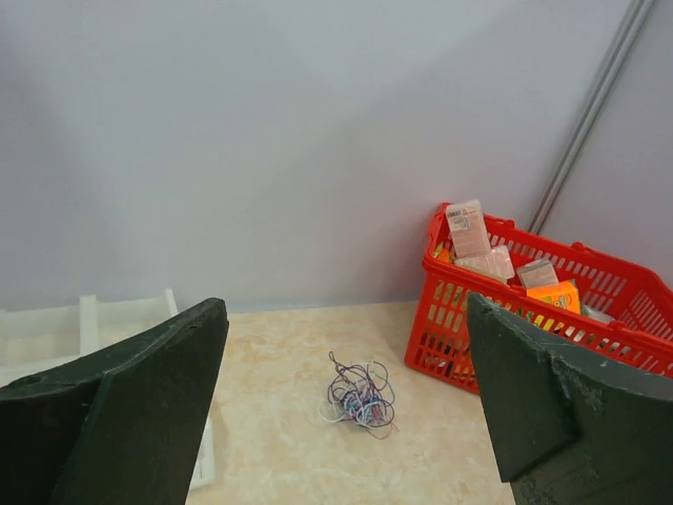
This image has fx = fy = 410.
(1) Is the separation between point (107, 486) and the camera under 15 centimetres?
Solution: yes
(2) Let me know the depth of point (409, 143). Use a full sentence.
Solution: The distance from the camera to point (409, 143) comes out to 77.4 centimetres.
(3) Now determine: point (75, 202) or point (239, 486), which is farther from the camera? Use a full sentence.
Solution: Between point (75, 202) and point (239, 486), the object deeper in the scene is point (75, 202).
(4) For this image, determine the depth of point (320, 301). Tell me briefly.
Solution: Looking through the camera, point (320, 301) is about 88.7 centimetres away.
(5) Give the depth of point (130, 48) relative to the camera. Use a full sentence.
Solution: The distance from the camera to point (130, 48) comes out to 52.9 centimetres.
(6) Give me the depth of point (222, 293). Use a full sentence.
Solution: From the viewpoint of this photo, point (222, 293) is 77.8 centimetres away.
